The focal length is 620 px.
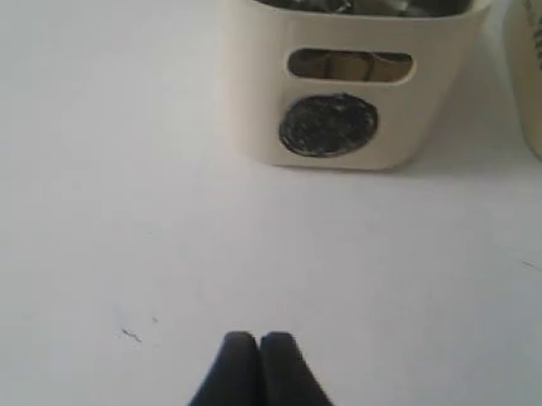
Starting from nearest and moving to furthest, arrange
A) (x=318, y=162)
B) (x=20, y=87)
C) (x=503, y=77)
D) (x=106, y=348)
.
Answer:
(x=106, y=348) → (x=318, y=162) → (x=20, y=87) → (x=503, y=77)

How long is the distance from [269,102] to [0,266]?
20.6cm

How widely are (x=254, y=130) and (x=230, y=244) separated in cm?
8.6

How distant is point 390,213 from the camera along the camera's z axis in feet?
1.490

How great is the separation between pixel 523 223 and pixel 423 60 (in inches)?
6.09

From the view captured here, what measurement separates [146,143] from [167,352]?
0.616 feet

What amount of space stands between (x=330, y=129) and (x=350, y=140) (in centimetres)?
1.9

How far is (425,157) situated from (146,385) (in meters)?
0.283

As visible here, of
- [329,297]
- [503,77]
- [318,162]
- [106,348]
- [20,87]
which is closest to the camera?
[106,348]

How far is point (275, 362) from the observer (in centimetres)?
10.1

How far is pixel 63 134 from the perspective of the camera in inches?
19.18

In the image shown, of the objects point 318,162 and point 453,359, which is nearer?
point 453,359

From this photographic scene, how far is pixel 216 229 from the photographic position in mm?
430

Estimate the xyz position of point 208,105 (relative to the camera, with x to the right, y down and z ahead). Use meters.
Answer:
(-0.053, -0.082, 0.523)

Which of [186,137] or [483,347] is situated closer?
[483,347]

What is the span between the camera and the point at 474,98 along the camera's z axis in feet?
1.827

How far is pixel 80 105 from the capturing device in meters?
0.512

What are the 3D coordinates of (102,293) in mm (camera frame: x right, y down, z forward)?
(-107, 58, 388)

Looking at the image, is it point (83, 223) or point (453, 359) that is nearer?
point (453, 359)

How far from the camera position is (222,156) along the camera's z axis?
0.483 metres

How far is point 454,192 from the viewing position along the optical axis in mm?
474

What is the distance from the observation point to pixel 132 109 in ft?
1.685

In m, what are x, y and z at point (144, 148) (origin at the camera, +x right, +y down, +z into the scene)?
(-0.099, -0.043, 0.483)
